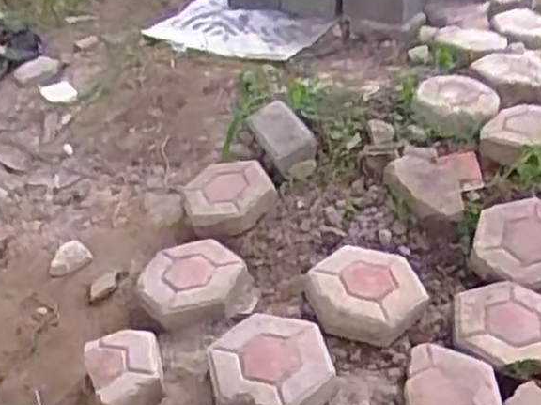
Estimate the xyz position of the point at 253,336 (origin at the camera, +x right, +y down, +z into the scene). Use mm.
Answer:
(-29, 224, 1221)

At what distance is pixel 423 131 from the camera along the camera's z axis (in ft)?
5.459

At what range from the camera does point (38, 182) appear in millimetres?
1712

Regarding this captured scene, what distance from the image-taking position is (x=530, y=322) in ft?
4.162

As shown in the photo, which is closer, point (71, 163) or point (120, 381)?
point (120, 381)

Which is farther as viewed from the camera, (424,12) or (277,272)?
(424,12)

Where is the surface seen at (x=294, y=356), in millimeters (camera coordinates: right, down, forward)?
(39, 251, 1191)

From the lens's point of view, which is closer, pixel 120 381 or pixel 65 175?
pixel 120 381

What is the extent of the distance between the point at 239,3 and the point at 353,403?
1475 millimetres

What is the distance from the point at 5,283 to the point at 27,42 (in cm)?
79.5

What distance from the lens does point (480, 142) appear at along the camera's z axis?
163.5 centimetres

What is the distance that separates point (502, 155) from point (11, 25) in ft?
4.438

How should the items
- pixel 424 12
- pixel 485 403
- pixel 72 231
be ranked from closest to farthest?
1. pixel 485 403
2. pixel 72 231
3. pixel 424 12

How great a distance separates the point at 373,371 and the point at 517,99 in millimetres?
851

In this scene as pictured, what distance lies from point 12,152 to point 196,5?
2.798 ft

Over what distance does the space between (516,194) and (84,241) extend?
2.988ft

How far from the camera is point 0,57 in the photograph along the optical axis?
195.8 cm

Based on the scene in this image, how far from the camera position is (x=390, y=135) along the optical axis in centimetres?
164.4

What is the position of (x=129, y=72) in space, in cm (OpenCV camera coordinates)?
(-37.1, -33.9, 193.7)

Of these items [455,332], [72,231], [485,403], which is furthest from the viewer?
[72,231]

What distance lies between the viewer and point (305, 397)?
1149mm

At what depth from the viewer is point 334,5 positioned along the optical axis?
2325 millimetres

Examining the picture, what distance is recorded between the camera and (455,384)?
45.55 inches
